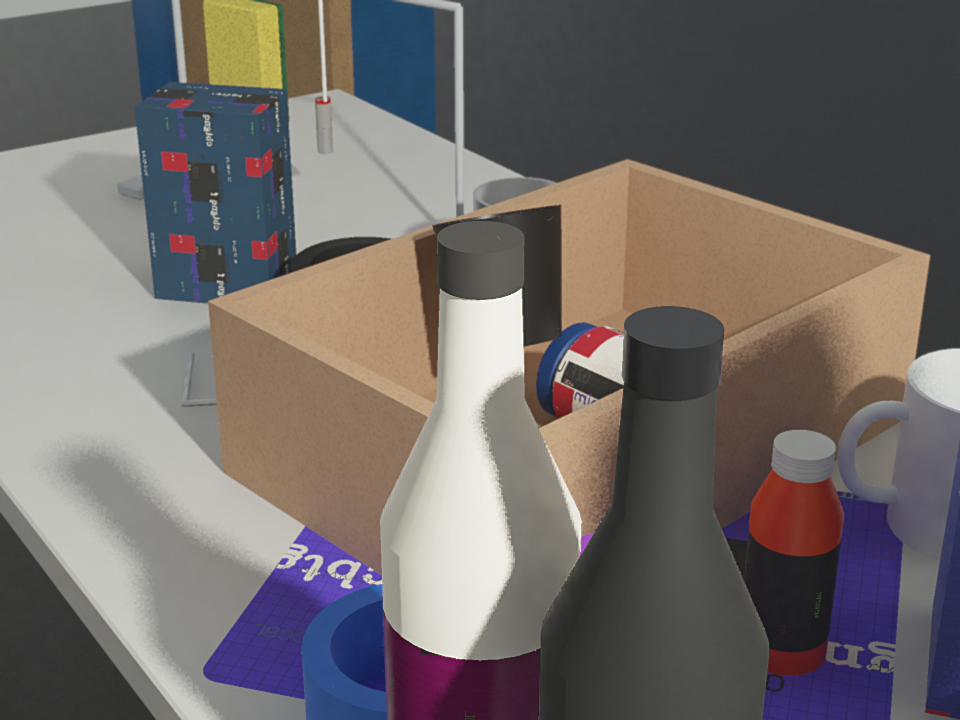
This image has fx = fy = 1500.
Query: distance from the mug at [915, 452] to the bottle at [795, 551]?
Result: Roughly 0.157 m in a straight line.
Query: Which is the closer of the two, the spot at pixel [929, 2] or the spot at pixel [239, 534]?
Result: The closer one is the spot at pixel [239, 534].
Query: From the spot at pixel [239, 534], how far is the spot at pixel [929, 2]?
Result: It's about 4.853 m.
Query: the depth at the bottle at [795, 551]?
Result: Around 0.744 m.
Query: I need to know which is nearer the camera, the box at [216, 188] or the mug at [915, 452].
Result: Pretty sure it's the mug.
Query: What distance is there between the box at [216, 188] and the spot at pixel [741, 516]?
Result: 0.485 m or so.
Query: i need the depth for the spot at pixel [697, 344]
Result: 0.441 m from the camera.
